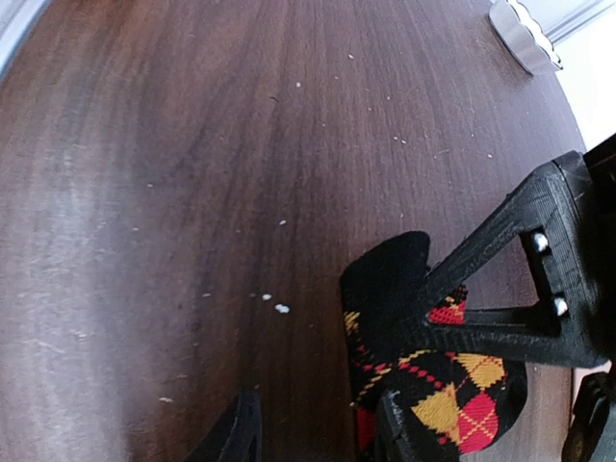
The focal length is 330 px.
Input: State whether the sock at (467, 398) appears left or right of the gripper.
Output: Right
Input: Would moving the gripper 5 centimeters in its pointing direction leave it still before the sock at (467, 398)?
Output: No
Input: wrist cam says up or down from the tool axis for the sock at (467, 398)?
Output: Down
